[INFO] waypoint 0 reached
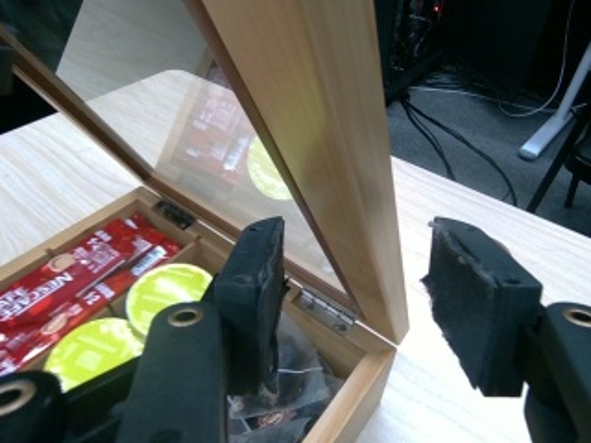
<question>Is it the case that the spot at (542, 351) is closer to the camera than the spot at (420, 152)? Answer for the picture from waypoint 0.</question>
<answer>Yes</answer>
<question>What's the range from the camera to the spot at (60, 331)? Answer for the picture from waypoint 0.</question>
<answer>About 230 millimetres</answer>
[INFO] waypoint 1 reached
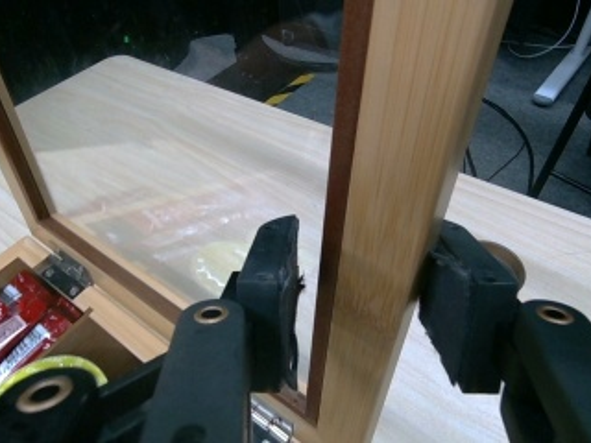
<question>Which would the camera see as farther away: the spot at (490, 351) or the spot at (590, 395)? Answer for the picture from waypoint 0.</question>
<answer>The spot at (490, 351)</answer>
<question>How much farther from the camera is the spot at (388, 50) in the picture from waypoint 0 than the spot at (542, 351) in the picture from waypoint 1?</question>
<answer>1546 millimetres</answer>
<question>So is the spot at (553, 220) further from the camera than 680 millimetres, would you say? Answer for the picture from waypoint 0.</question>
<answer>Yes</answer>
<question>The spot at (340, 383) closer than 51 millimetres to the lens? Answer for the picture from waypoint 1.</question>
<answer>No</answer>
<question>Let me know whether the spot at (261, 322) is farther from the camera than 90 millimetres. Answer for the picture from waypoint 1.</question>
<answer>No</answer>
